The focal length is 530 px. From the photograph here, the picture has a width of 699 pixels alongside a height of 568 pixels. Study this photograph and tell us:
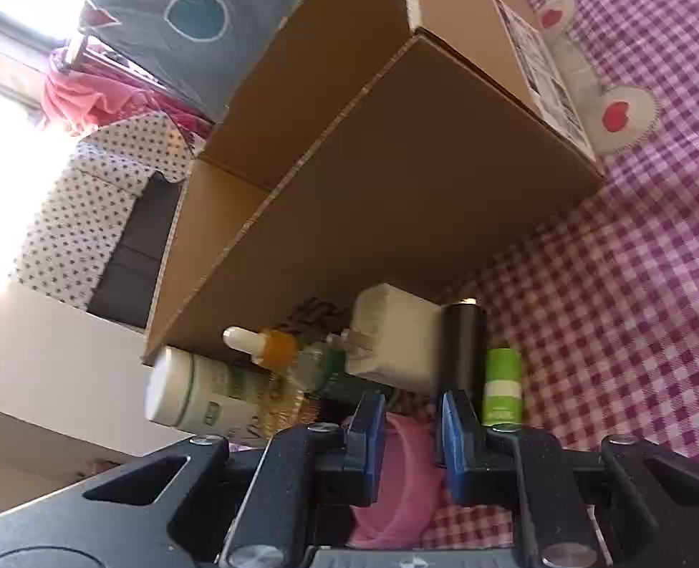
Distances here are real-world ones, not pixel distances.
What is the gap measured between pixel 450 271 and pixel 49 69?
204.5 centimetres

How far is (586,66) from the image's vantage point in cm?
23.6

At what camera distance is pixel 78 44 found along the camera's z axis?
1.629 m

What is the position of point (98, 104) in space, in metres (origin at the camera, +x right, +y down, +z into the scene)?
(-0.923, -0.635, 1.709)

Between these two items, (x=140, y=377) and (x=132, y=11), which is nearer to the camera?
(x=140, y=377)

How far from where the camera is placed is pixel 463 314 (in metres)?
0.230

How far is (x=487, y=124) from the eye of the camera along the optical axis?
0.596 ft

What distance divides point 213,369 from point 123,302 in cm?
98.0

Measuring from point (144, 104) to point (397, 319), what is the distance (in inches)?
73.68

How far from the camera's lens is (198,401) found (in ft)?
1.001

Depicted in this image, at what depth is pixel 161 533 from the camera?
62mm

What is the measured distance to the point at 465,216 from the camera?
0.733 feet

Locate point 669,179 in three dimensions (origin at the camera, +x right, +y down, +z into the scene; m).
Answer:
(0.118, -0.039, 0.171)

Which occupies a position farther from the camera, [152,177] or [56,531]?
[152,177]

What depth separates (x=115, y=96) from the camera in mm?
1738

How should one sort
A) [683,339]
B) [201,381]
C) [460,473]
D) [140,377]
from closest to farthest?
1. [460,473]
2. [683,339]
3. [201,381]
4. [140,377]

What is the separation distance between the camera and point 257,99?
0.411 m

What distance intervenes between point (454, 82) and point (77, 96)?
195.0 cm

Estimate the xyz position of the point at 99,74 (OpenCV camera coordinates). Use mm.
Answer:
(-940, -757, 1717)

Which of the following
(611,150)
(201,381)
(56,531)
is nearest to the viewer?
(56,531)

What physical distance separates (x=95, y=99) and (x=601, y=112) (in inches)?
75.13

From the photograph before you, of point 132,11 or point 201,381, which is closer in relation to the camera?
point 201,381

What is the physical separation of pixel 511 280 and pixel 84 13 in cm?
185.0
